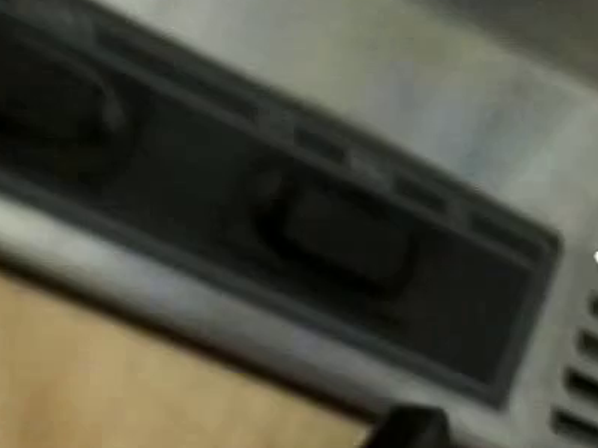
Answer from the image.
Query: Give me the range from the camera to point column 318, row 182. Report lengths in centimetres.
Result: 16 centimetres
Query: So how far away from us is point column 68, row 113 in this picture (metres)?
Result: 0.16 metres
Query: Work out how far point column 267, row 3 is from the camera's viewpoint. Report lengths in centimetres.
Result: 17 centimetres
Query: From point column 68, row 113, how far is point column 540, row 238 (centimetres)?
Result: 7 centimetres
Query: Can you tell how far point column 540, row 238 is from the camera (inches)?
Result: 7 inches
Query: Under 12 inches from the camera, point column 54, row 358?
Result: yes
